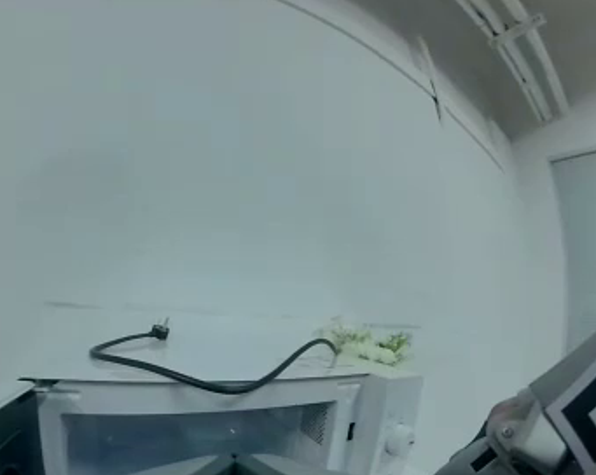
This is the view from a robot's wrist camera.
> Between the microwave located at (207, 433) and the spot at pixel (464, 425), how far is it?
a) 185.6 cm
b) 28.0 cm
c) 98.8 cm
d) 52.6 cm
c)
> Between the spot at pixel (93, 119) and the spot at pixel (420, 386), how far is it?
a) 143.8 cm
b) 77.9 cm
b)
> Between the spot at pixel (124, 397) and the spot at pixel (322, 110), how far is it?
a) 56.2 cm
b) 89.1 cm
c) 141.2 cm
b)
> Between the spot at pixel (214, 282) and the spot at pixel (378, 440), how far is it?
a) 42.1 cm
b) 167.0 cm
c) 83.9 cm
d) 332.8 cm
a)
